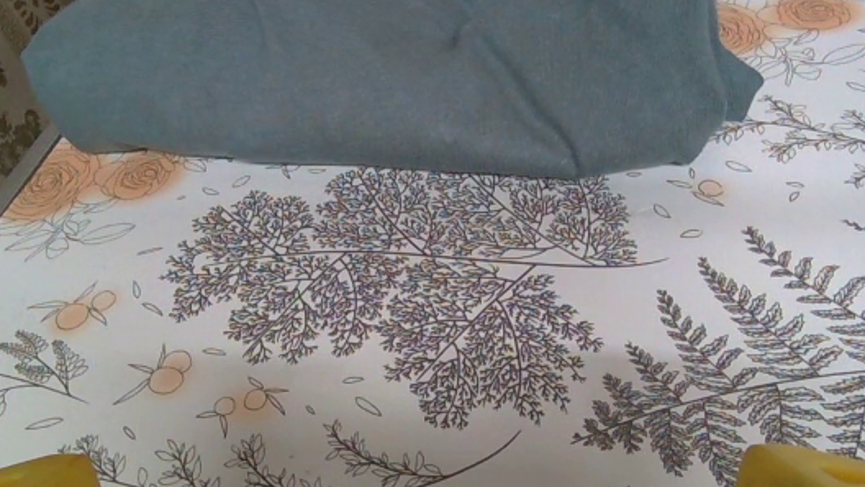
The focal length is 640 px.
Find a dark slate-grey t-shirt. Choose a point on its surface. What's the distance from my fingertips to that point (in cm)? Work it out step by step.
Where the fingertips would meet: pixel (416, 479), depth ≈ 9.4 cm
Dark slate-grey t-shirt: pixel (398, 31), depth ≈ 22.3 cm
Ahead = object depth - fingertip depth = 22.3 - 9.4 = 12.9 cm
Right of the fingertips ≈ -0.3 cm
Down from the fingertips ≈ -10.9 cm
Distance = √(ahead² + right² + down²) = √(12.9² + (-0.3)² + (-10.9)²) = 16.9 cm
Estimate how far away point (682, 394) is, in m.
0.166
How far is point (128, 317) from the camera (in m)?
0.210
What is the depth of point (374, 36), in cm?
22.2
